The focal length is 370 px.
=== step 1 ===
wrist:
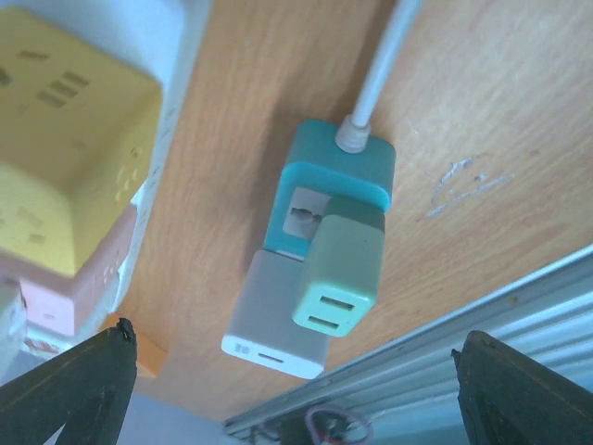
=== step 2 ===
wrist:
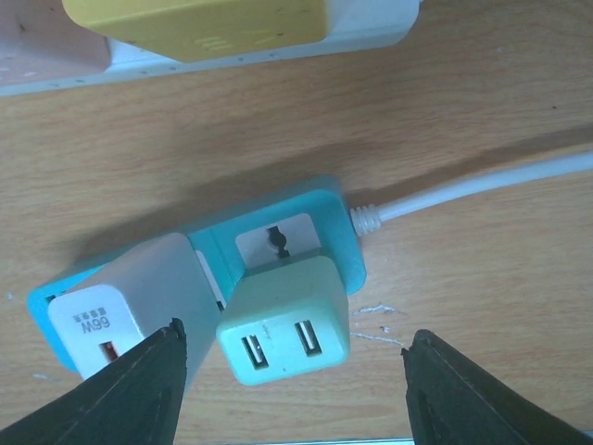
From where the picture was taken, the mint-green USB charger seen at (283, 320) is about 4.4 in away.
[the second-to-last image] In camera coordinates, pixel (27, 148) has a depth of 3.9 in.
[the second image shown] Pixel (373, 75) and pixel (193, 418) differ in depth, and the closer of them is pixel (373, 75).
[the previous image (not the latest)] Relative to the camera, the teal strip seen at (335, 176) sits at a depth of 5.9 in.
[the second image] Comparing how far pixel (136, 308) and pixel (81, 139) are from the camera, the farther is pixel (81, 139).
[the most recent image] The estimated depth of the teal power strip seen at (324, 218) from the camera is 5.8 in.
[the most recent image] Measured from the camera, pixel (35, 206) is 7.5 in away.
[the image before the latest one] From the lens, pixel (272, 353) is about 6.7 in away.
